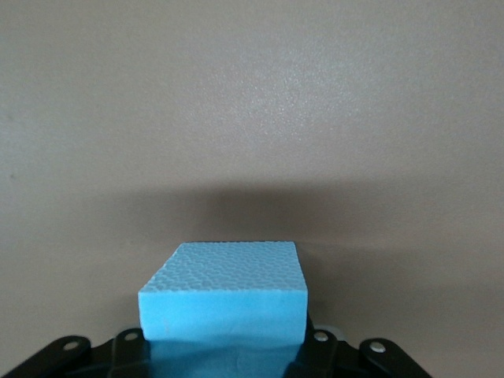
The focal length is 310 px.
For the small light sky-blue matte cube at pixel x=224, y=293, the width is 6 centimetres.
